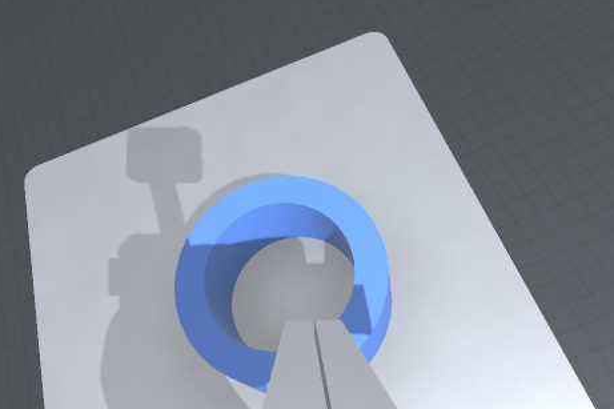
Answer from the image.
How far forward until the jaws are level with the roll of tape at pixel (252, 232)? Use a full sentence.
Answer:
The along-axis distance from the fingertips to the roll of tape works out to 5.7 inches.
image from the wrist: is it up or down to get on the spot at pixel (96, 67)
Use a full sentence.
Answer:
In the gripper's camera frame, the direction toward the spot at pixel (96, 67) is up.
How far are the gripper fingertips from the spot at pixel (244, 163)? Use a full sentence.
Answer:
The spot at pixel (244, 163) lies roughly 8.2 inches from the fingertips.
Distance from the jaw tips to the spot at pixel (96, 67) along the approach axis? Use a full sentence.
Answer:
For the fingertips to be even with the spot at pixel (96, 67), the arm must advance 11.4 inches.
